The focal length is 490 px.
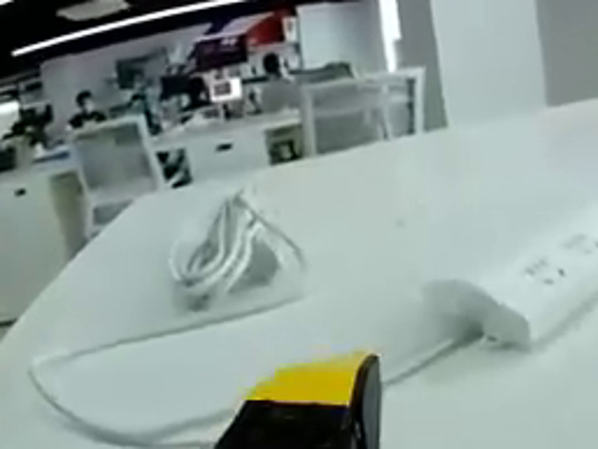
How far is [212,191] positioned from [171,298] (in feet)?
1.561

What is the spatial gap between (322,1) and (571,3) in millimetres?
2867

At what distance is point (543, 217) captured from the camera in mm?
415

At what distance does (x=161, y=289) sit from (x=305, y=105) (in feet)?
4.063

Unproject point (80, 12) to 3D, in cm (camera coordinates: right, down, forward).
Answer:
(-266.7, -210.6, 485.8)

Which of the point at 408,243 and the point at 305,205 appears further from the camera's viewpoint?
the point at 305,205

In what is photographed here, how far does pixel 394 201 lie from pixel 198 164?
6.300ft

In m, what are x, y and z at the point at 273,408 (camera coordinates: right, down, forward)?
(-0.007, 0.035, 0.090)

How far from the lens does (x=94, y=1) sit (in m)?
4.805

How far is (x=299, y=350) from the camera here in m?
0.317

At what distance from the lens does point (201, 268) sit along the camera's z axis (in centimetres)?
41.8

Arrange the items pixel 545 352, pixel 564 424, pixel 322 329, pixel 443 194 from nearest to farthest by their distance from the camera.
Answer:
pixel 564 424 < pixel 545 352 < pixel 322 329 < pixel 443 194

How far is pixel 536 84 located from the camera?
106.69 inches

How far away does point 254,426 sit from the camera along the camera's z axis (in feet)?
0.280

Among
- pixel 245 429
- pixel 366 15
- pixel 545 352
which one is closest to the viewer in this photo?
pixel 245 429

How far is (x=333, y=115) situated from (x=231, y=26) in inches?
156.55

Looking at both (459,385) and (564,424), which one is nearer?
(564,424)

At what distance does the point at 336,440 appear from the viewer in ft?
0.262

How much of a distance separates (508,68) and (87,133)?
2.423 m

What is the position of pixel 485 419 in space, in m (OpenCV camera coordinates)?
(0.078, 0.095, 0.208)

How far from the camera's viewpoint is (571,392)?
202 mm

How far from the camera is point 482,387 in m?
0.231

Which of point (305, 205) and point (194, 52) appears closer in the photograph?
point (305, 205)
